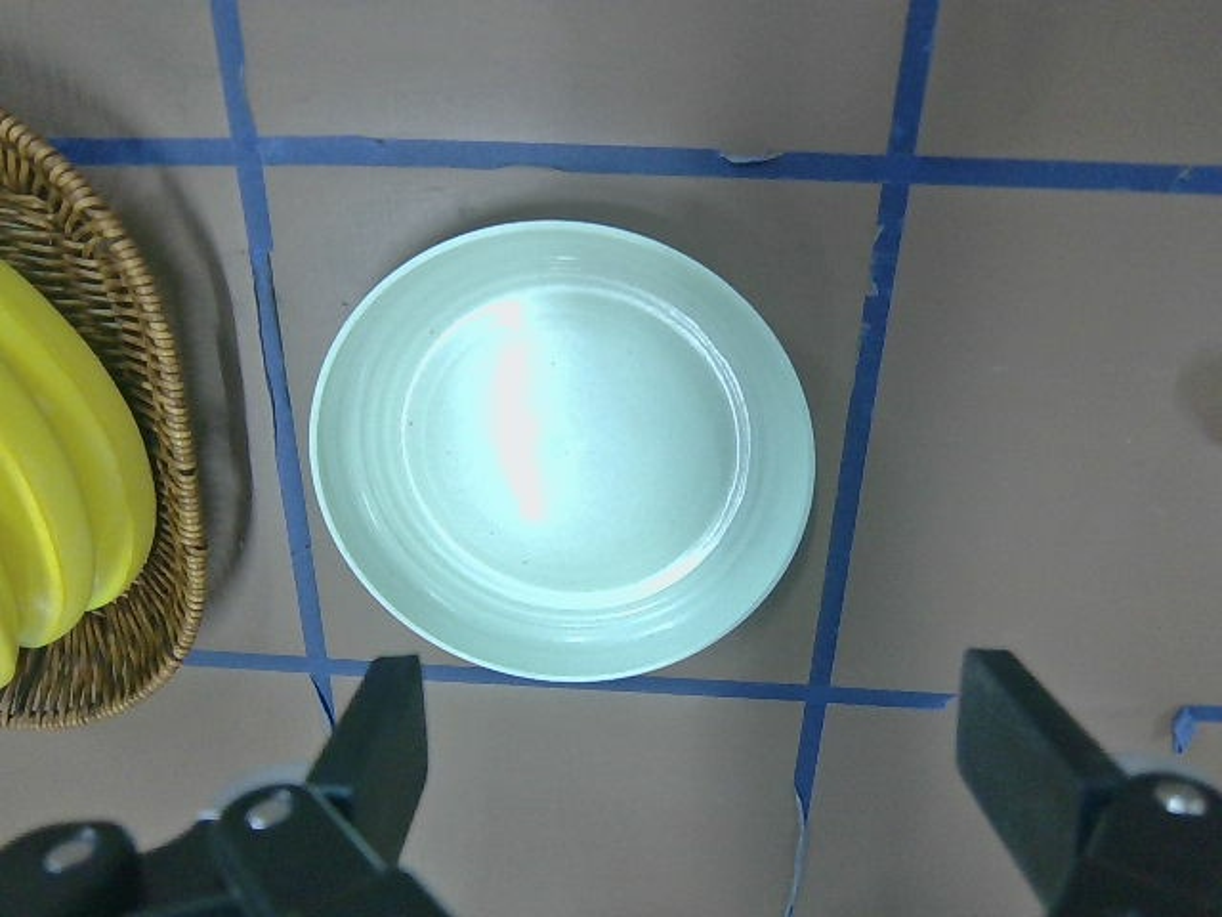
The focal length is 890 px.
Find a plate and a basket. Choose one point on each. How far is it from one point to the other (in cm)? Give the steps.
Plate: pixel (562, 438), depth ≈ 36.2 cm
Basket: pixel (62, 237), depth ≈ 33.7 cm
Difference across the image ≈ 20.3 cm
Depth difference = 36.2 - 33.7 = 2.5 cm
Total distance = √(difference across the image² + depth difference²) = √(20.3² + 2.5²) = 20.5 cm
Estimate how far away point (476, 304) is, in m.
0.336
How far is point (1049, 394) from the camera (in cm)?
35.0
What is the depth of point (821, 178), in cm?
32.1
